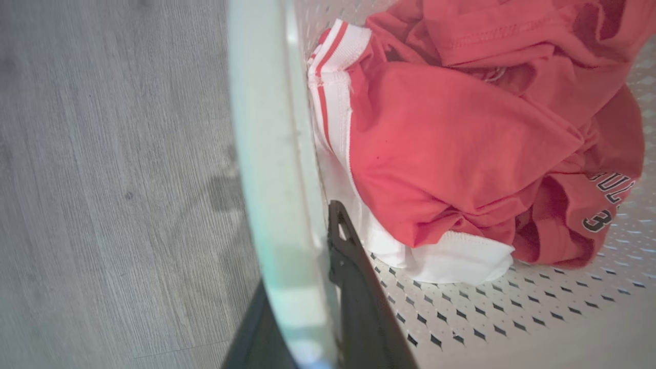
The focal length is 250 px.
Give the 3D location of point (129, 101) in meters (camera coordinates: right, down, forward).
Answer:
(-0.256, -0.098, 0.319)

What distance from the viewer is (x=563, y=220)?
0.17m

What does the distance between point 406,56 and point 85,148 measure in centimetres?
40.3

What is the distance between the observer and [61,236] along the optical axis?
32.2cm

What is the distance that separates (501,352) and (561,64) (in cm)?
16.7

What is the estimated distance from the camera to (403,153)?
146 millimetres

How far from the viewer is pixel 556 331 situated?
0.14m

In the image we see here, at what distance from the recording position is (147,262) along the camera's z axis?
13.21 inches

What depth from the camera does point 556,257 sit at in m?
0.17

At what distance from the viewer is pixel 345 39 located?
13.4 cm

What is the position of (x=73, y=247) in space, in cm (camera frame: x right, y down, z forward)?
(-34.4, 9.6, 32.5)

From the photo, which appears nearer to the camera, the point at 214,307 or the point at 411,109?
the point at 411,109

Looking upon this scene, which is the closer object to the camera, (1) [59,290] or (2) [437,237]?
(2) [437,237]

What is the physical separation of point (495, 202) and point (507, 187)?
1.4cm

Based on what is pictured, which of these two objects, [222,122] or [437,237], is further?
[222,122]

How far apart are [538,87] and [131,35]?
1.420 feet

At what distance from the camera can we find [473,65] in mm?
140

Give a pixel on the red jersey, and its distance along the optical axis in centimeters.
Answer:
[450, 154], 14.9 centimeters
